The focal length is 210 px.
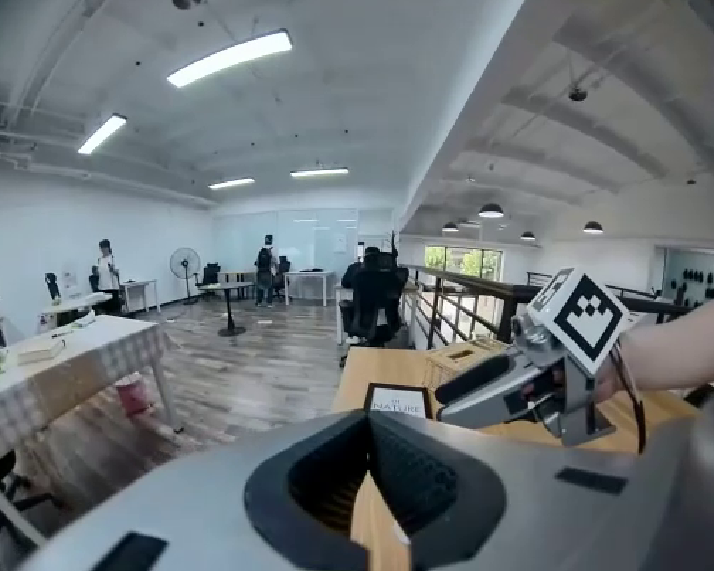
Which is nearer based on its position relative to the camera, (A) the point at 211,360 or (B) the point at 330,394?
(B) the point at 330,394

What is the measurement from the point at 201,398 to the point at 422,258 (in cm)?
717.0

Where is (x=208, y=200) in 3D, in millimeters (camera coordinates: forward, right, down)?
(5374, -4265, -2514)

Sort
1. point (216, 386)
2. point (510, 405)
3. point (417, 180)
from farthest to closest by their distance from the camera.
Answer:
point (417, 180) > point (216, 386) > point (510, 405)

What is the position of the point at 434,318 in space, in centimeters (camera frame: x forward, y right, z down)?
(226.4, 85.6, 35.6)

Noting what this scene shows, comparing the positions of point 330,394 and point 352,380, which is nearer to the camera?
point 352,380

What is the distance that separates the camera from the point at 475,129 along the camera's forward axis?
1451 millimetres

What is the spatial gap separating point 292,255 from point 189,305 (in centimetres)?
307.7

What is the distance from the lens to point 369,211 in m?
5.74

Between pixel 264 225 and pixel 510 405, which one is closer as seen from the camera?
pixel 510 405

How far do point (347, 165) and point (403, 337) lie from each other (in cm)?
478.4

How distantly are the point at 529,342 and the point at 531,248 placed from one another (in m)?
9.40

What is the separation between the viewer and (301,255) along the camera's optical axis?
5.87 metres

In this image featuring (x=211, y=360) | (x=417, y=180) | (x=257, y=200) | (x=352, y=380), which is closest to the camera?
(x=352, y=380)

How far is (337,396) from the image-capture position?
50.2cm

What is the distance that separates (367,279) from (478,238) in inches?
269.71

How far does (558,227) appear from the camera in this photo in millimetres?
5793

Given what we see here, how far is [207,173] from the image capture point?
5276mm

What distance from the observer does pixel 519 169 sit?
4446mm

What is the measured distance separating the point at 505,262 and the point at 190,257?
1033.0 cm

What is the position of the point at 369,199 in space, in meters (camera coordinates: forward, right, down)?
(5.516, 0.308, -2.304)

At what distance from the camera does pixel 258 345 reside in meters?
2.71

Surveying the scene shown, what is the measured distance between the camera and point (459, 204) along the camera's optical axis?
6744 millimetres
